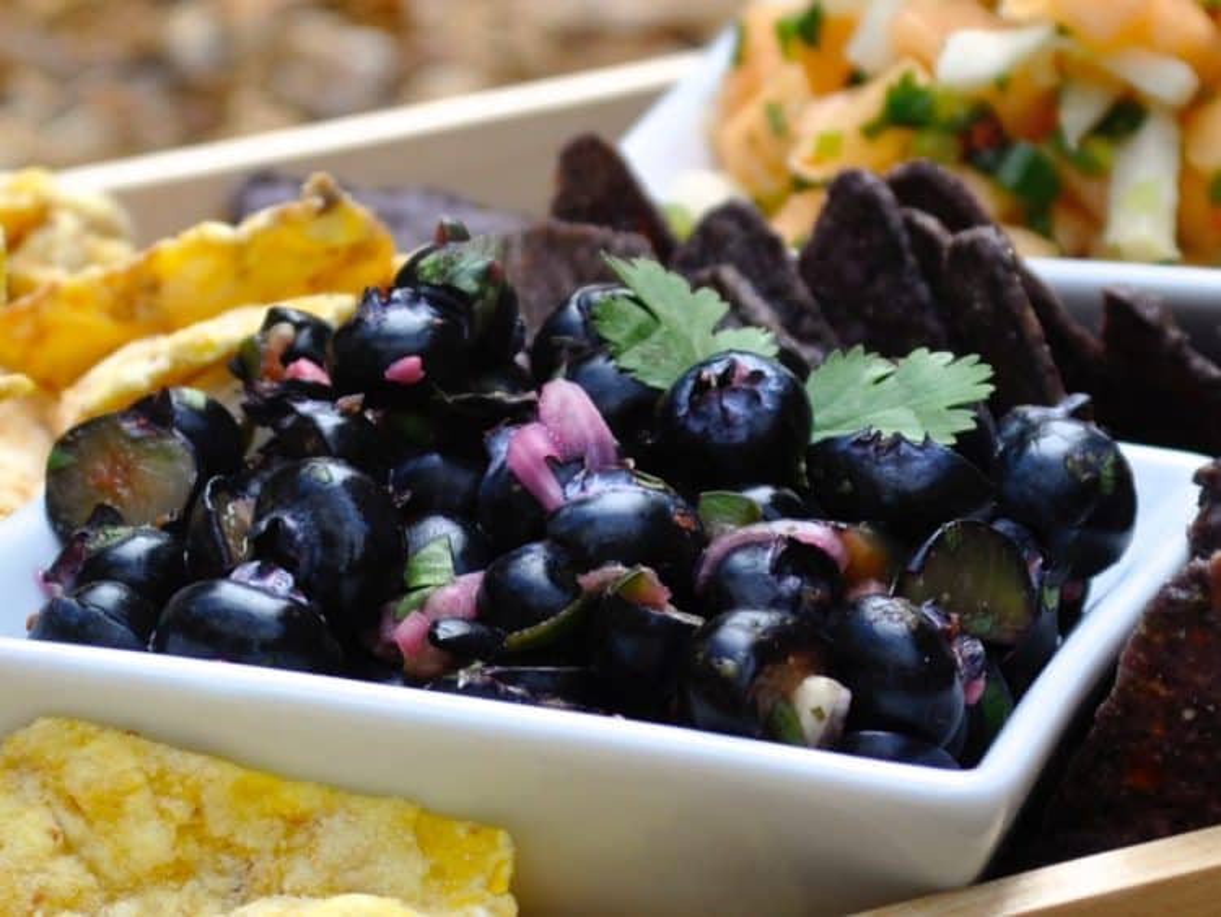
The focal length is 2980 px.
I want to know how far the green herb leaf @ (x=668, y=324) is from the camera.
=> That's 29.9 centimetres.
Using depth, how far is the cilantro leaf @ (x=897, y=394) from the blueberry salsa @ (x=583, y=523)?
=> approx 3.8 centimetres
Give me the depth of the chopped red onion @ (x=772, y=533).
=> About 27.0 centimetres.
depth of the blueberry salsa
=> I'd say 27.1 centimetres.
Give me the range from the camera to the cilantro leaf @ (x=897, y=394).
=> Maybe 29.1 centimetres.
